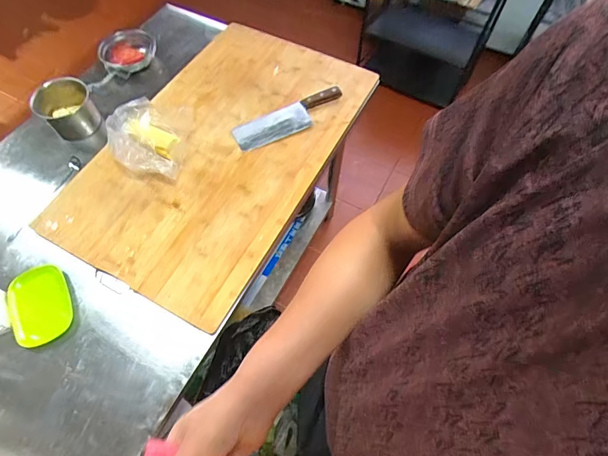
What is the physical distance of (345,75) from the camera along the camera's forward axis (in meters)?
1.08

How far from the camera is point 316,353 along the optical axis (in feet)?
1.38

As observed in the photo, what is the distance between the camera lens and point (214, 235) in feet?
2.79

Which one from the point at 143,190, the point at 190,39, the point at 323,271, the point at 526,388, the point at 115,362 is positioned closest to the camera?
the point at 526,388

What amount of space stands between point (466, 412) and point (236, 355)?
0.86m

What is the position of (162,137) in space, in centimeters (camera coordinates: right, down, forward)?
(-35.3, -22.6, 93.3)

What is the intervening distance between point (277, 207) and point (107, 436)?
56.3 centimetres

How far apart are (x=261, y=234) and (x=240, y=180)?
0.17 metres

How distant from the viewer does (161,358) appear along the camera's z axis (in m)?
0.74

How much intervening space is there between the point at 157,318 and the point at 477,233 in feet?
2.28

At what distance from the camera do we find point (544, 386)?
0.710 ft

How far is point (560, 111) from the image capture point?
0.20 meters

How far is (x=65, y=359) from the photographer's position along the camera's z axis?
0.74m

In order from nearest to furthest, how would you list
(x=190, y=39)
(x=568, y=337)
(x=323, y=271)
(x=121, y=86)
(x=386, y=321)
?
(x=568, y=337)
(x=386, y=321)
(x=323, y=271)
(x=121, y=86)
(x=190, y=39)

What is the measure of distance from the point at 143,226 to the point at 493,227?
0.79 metres

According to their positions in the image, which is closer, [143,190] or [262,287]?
[143,190]

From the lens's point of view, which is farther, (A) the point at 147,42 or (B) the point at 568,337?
(A) the point at 147,42

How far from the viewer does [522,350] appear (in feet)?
0.72

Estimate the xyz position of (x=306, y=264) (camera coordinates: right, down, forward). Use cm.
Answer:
(1.3, 16.1, 166.3)

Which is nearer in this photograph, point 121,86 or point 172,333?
point 172,333

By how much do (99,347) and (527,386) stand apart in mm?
772

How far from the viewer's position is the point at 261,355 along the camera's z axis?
0.40m

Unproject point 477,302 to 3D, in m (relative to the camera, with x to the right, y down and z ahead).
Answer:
(0.118, 0.050, 0.253)
